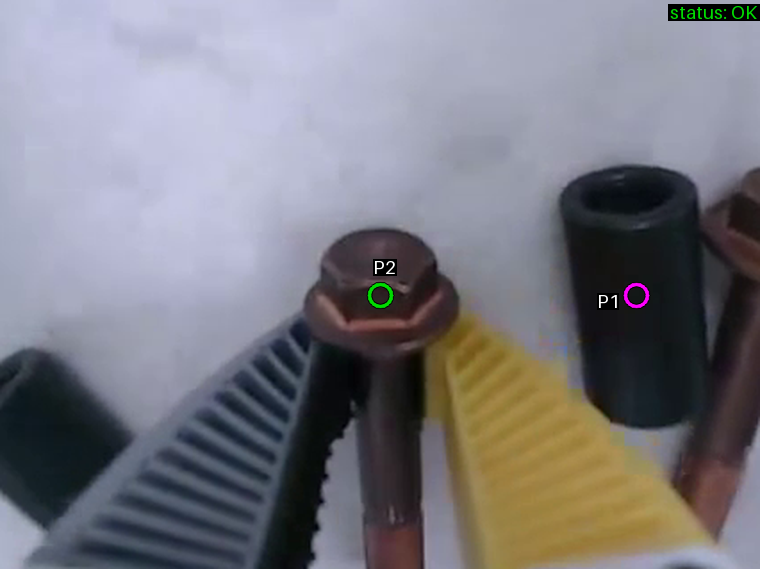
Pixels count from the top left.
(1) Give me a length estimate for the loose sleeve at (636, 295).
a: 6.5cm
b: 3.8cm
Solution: b: 3.8cm
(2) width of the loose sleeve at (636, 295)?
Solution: 1.7cm.
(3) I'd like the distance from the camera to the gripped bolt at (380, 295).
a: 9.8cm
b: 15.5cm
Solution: a: 9.8cm
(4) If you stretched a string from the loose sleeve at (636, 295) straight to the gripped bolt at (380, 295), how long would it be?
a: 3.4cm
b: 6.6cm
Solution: a: 3.4cm
